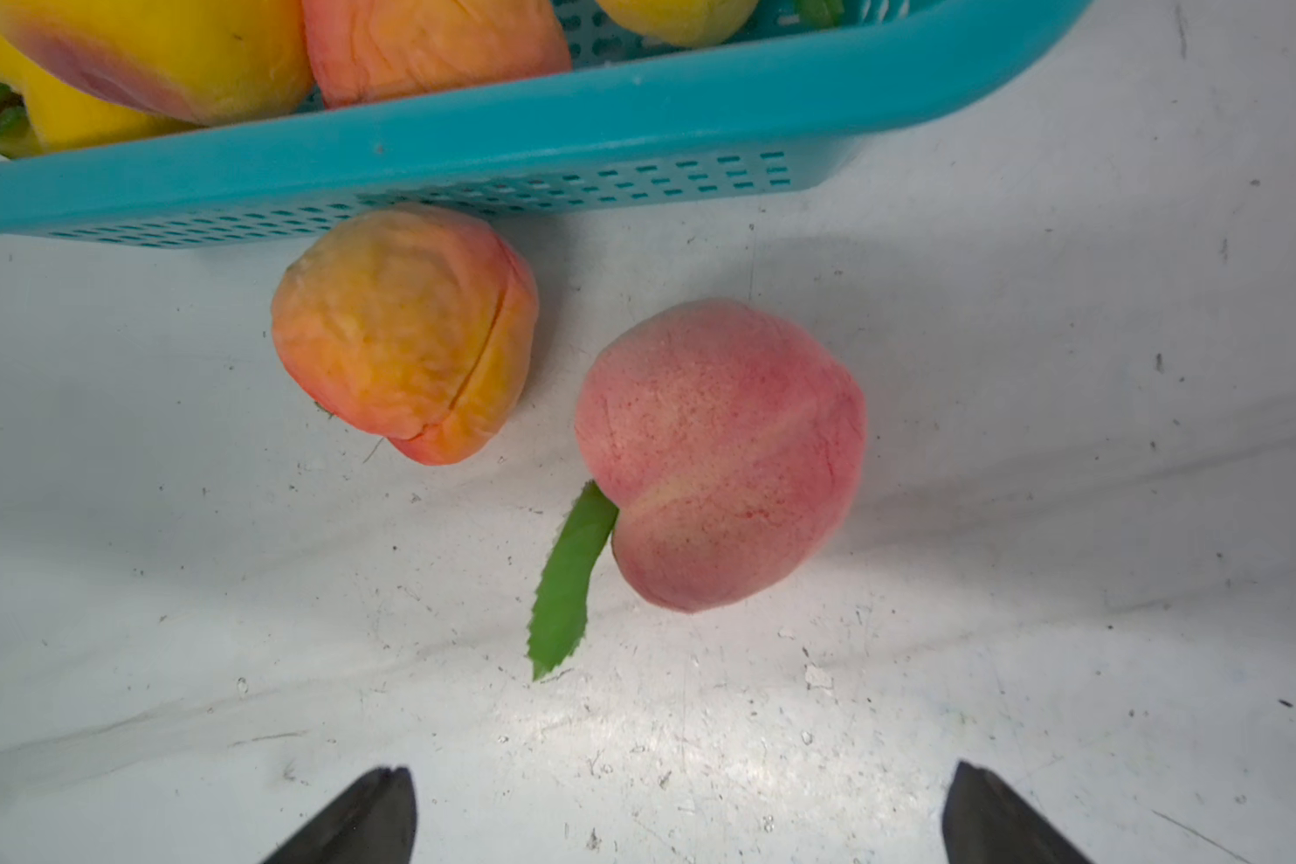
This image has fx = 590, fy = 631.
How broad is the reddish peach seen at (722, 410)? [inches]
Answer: Something like 2.6 inches.
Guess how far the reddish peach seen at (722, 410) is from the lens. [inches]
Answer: Maybe 5.0 inches.
